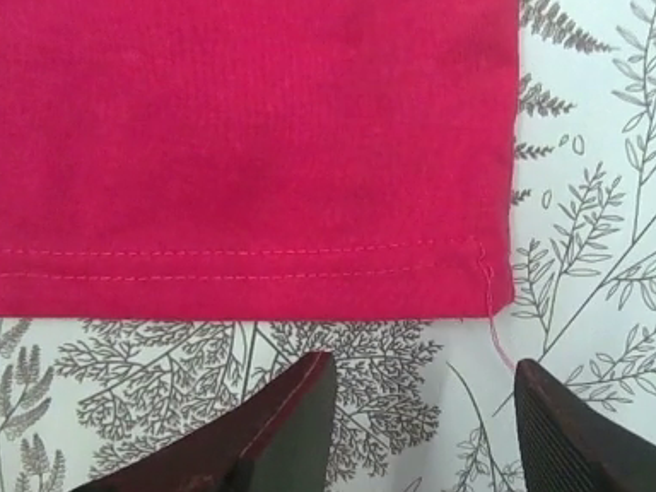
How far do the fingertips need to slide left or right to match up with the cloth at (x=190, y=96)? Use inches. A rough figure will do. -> left 2 inches
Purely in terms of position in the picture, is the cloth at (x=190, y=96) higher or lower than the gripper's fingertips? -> higher
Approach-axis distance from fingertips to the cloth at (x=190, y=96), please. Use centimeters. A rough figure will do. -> 6 centimeters
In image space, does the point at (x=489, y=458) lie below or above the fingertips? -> below
